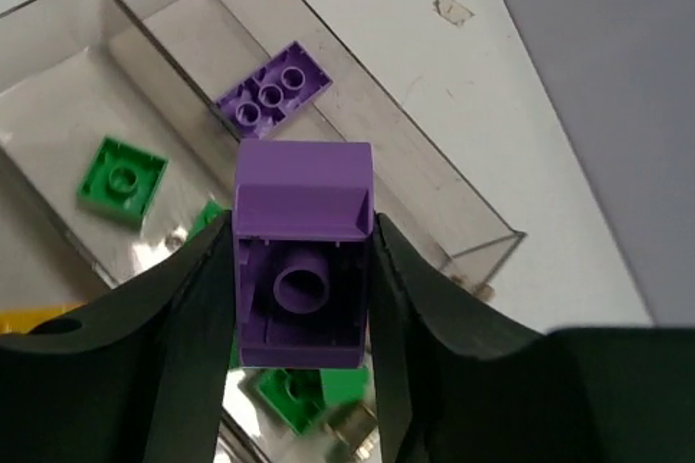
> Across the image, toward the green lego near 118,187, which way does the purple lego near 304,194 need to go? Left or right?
Left.
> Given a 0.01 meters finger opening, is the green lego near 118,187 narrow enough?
No.
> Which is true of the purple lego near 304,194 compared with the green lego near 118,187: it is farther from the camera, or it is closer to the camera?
Closer.
